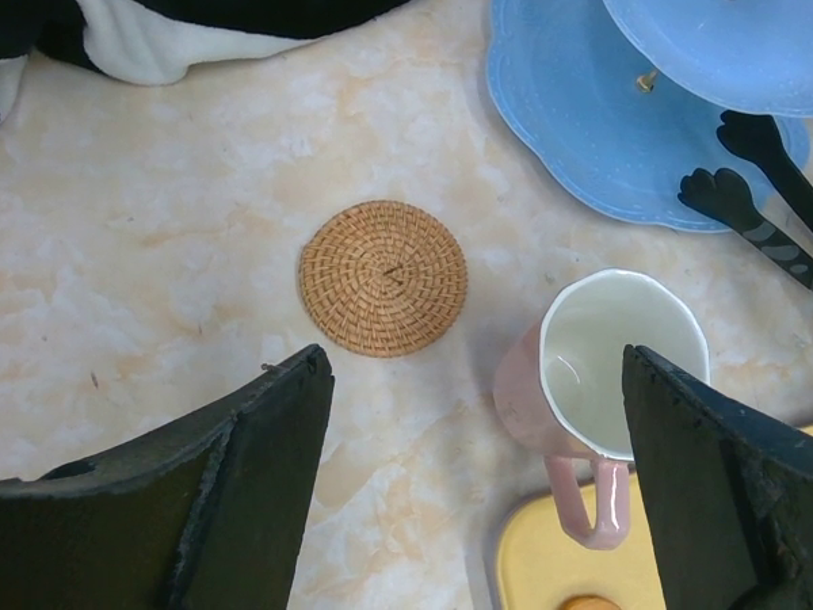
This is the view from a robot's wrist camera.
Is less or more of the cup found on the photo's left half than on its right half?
less
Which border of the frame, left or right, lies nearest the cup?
right
